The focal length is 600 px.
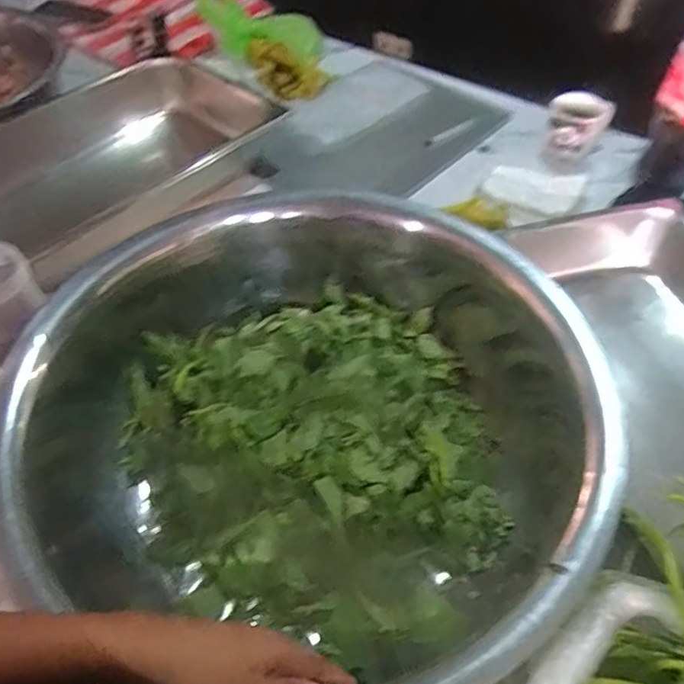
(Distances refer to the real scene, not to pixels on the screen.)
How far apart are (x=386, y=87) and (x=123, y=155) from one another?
535 mm

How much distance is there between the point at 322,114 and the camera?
1210 mm

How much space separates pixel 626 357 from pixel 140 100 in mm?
978

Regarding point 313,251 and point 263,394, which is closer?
point 263,394

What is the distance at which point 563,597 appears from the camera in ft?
1.415

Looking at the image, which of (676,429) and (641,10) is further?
(641,10)

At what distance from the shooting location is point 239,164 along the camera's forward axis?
1.030m

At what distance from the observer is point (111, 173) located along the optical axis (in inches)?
46.05

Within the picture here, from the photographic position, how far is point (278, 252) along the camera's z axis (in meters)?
0.771

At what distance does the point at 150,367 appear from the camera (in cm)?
70.1

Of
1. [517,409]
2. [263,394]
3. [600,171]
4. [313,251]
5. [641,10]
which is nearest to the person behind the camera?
[263,394]

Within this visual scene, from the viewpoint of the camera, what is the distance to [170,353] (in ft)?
2.277

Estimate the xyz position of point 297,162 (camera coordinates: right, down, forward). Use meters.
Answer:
(-0.076, -0.311, 1.085)

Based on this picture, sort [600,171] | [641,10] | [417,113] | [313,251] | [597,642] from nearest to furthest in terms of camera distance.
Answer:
[597,642]
[313,251]
[600,171]
[417,113]
[641,10]

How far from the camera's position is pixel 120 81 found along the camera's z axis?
114.7 cm

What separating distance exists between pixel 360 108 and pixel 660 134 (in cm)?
55.0

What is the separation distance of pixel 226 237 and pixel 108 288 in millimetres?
146

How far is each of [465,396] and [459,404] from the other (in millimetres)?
15

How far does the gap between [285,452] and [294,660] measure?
0.220 metres

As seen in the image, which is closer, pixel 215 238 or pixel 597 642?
pixel 597 642

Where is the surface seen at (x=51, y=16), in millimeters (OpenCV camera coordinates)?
(-659, -736, 1459)

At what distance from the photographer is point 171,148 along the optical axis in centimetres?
119.4

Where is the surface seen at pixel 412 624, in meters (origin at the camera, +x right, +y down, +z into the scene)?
(0.065, 0.260, 0.535)
